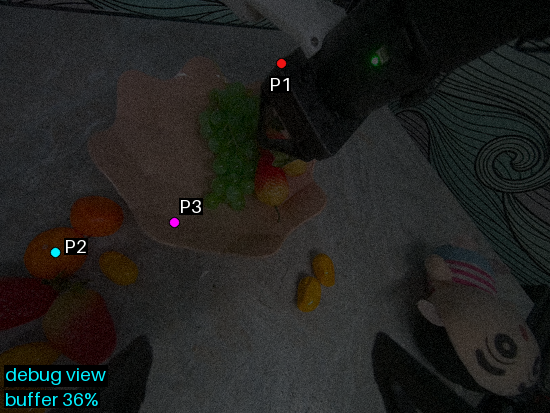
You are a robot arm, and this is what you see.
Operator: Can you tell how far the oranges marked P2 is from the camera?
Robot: Estimated at 18.3 centimeters.
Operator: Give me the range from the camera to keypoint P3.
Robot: Roughly 22.8 centimeters from the viewpoint.
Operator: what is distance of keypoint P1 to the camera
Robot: It's roughly 14.3 centimeters from the lens.
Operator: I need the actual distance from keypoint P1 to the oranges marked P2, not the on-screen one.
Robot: Around 22.4 centimeters.
